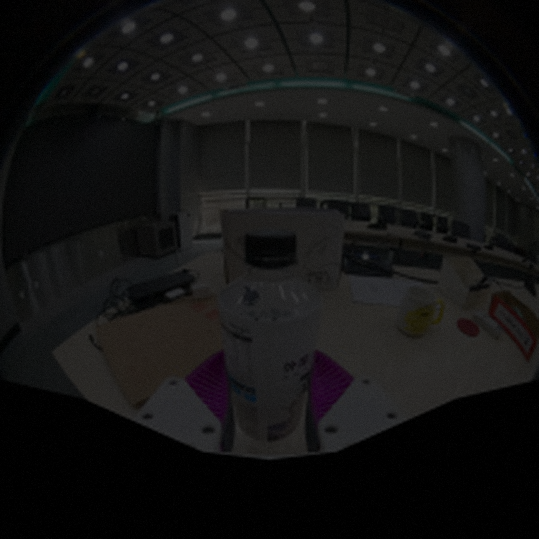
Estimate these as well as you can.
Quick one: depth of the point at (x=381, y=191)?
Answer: ~4.76m
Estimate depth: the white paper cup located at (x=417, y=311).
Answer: ~0.34m
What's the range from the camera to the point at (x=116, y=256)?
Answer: ~3.14m
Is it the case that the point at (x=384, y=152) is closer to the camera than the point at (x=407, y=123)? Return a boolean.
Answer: false
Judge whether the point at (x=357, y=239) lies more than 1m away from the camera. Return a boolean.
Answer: true
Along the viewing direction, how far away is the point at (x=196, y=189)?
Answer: ~4.67m
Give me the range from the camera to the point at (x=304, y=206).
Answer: ~4.67m
